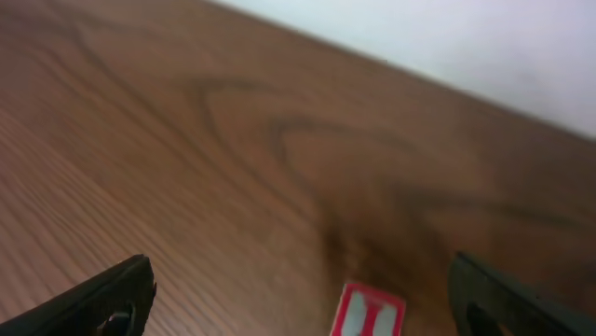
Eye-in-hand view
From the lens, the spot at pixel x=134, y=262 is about 9 cm away.
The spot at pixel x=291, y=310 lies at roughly 17 cm from the camera.
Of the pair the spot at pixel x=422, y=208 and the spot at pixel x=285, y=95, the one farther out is the spot at pixel x=285, y=95.
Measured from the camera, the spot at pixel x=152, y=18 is 31 cm away.
